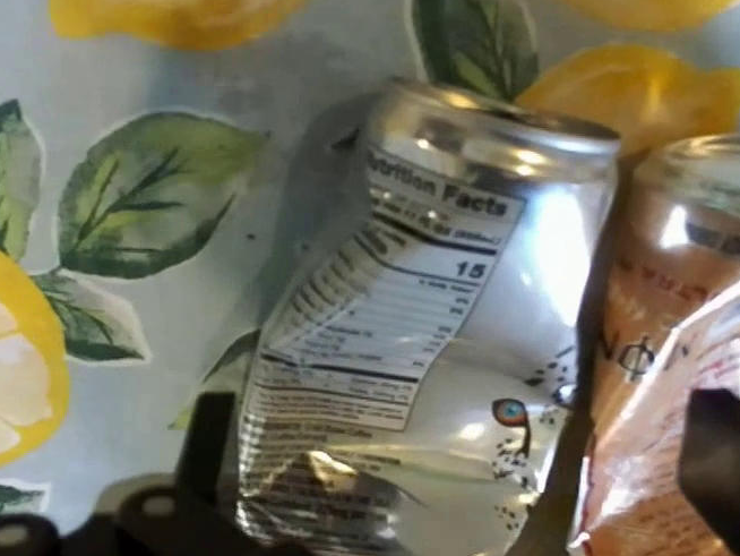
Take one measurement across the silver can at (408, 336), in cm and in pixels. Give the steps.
Actual size ~ 7.7 cm
Endpoints: (280, 294), (572, 391)
Size in pixels = sqrt((572 - 280)**2 + (391 - 294)**2) = 308 px
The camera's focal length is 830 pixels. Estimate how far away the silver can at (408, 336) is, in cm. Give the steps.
Depth = focal length * actual size / size in pixels = 830 * 7.7 / 308 = 20.8 cm
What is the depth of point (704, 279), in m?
0.192
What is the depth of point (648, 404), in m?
0.210
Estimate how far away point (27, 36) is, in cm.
19.0
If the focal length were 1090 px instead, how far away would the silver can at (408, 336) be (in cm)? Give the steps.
Depth = focal length * actual size / size in pixels = 1090 * 7.7 / 308 = 27.2 cm
